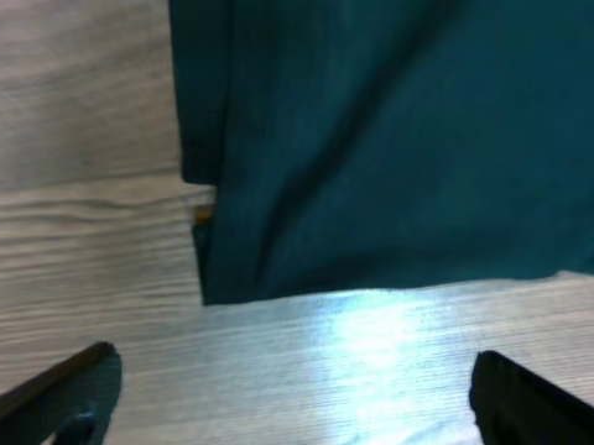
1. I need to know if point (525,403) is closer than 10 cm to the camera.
Yep
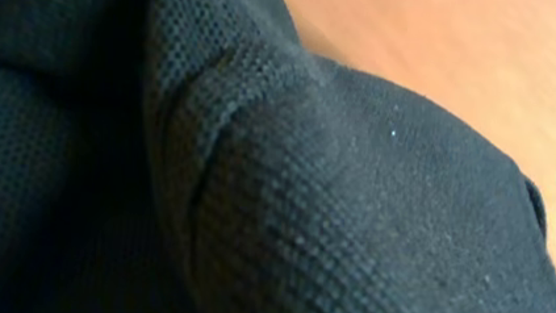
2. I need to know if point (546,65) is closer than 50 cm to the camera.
Yep
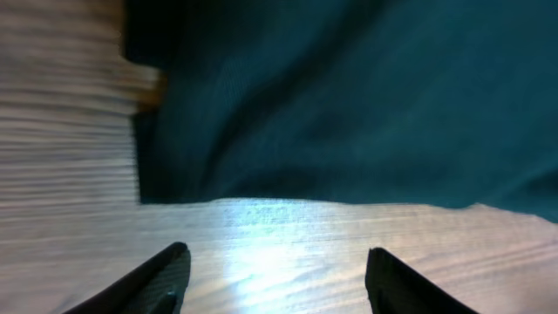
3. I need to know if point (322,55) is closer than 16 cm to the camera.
Yep
